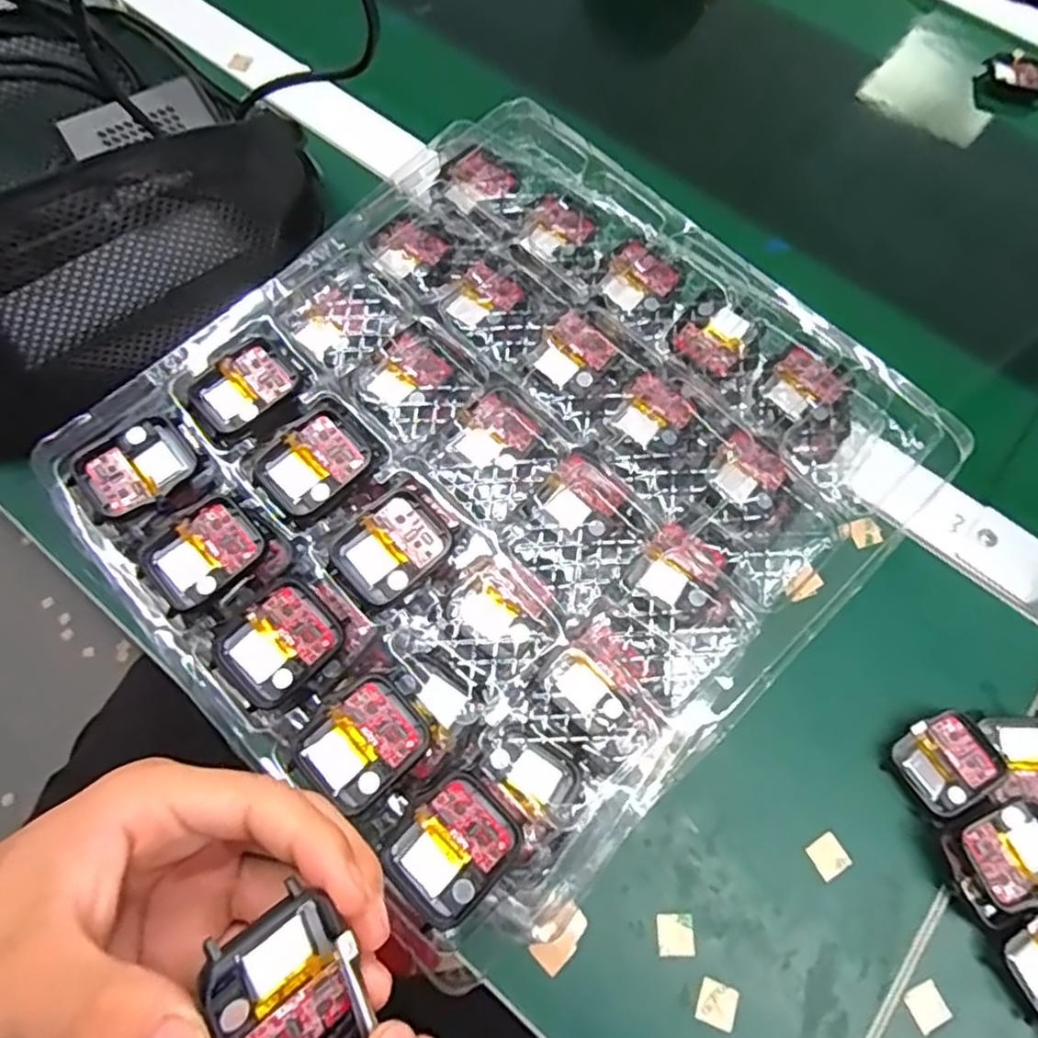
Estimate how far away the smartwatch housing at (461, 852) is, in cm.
23.6
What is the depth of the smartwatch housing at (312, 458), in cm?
28.3
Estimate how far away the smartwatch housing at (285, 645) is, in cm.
26.0
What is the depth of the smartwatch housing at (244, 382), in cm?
29.7
